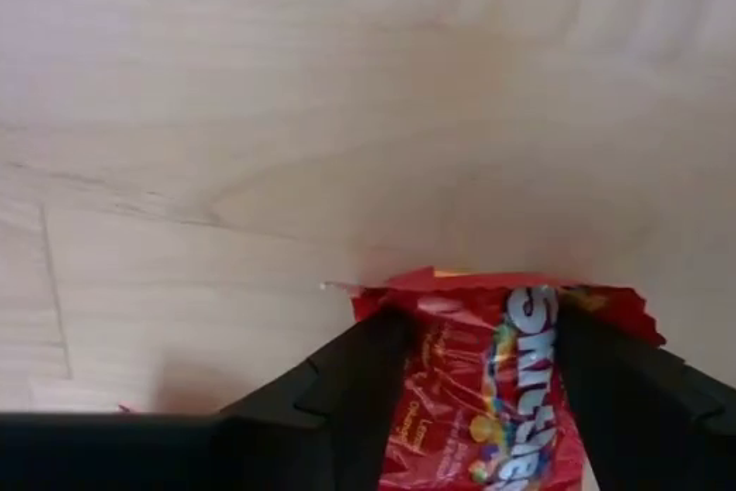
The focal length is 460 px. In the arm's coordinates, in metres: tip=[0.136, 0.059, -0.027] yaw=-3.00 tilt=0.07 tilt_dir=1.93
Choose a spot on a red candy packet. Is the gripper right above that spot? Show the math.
Red candy packet: pixel (482, 429)
Going straight down, the gripper lands at: (477, 318)
Error right in the image ≈ -0.001 m
Error up in the image ≈ -0.014 m
Image right, in the arm's axes = (cos(yaw), sin(yaw)) = (cos(-3.00), sin(-3.00)) = (-0.990, -0.141)
Image up, in the arm's axes = (-sin(yaw), cos(yaw)) = (0.141, -0.990)
Move = error right × image right + error up × image up = -0.001 × (-0.990, -0.141) + (-0.014) × (0.141, -0.990) = (-0.001, 0.014) m
New position = tip + move = (0.136, 0.059) + (-0.001, 0.014) = (0.135, 0.073) m
Length of the move = √((-0.001)² + 0.014²) = 0.014 m
Lined up (within 0.02 m)? 0.014 < 0.02, so yes
